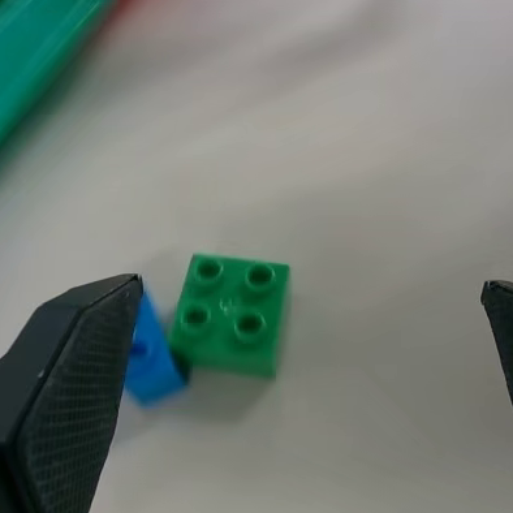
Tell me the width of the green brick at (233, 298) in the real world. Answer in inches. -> Around 1.3 inches.
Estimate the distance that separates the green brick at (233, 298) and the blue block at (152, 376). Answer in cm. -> Around 3.4 centimeters.
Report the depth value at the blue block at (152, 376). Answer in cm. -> Around 15.0 centimeters.
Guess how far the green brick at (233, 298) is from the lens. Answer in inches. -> Around 6.4 inches.
